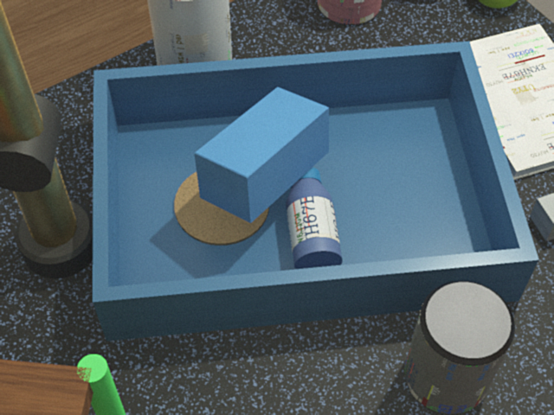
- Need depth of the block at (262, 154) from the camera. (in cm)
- 79.8 centimetres
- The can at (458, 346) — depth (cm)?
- 68.8 centimetres
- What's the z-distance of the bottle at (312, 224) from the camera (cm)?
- 82.4 centimetres
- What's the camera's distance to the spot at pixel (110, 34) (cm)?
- 227.6 centimetres
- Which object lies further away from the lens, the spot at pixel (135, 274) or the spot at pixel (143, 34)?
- The spot at pixel (143, 34)
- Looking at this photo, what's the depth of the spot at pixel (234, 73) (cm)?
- 89.9 centimetres
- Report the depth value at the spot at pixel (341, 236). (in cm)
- 86.9 centimetres
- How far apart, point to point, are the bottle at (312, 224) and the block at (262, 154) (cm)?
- 8.2 centimetres
